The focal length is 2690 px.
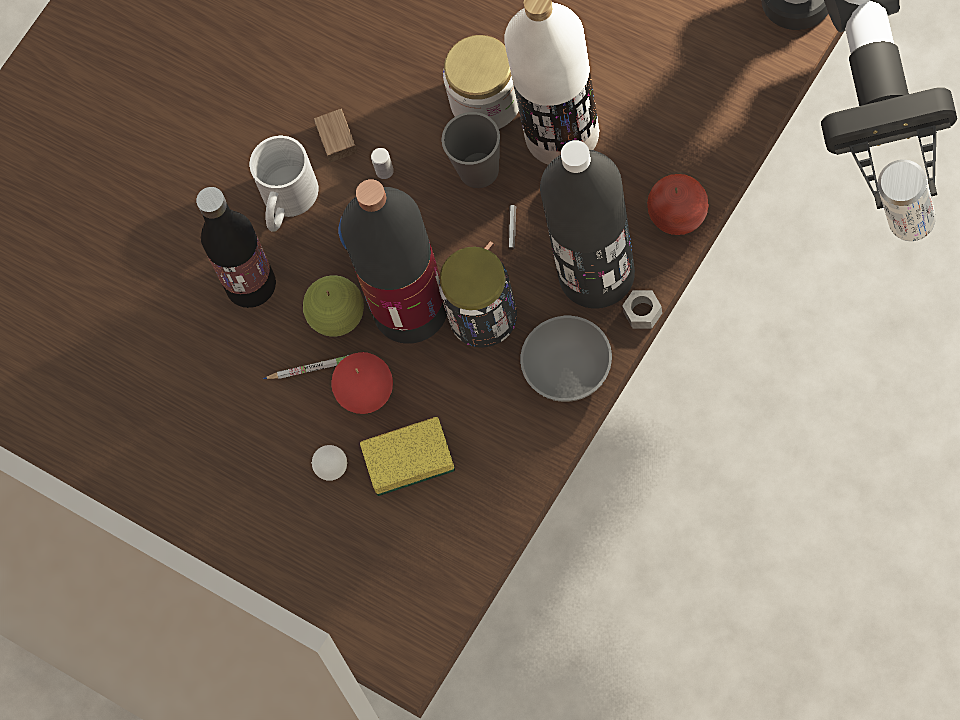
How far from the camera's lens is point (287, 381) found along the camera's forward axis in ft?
10.11

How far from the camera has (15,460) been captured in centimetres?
256.9

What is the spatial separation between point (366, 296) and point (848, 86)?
4.583ft

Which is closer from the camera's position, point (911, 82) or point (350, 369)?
point (350, 369)

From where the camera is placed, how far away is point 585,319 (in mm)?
3033

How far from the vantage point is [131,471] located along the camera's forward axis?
120.58 inches

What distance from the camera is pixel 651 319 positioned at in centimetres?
303.9

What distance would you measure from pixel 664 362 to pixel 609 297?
984 millimetres

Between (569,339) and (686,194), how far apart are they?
21.1 cm

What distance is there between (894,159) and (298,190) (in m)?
1.31

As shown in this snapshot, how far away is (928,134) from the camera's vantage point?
2.99 metres

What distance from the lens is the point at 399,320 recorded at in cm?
302.0

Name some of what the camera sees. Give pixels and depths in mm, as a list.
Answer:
- cup [473,148]: 3151 mm

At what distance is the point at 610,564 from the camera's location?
3.92 metres

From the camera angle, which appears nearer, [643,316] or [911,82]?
[643,316]

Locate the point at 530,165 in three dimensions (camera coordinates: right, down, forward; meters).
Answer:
(0.059, -0.228, 3.151)

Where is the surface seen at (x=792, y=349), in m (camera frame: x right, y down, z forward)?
(0.466, -0.016, 4.009)

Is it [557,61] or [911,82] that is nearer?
[557,61]
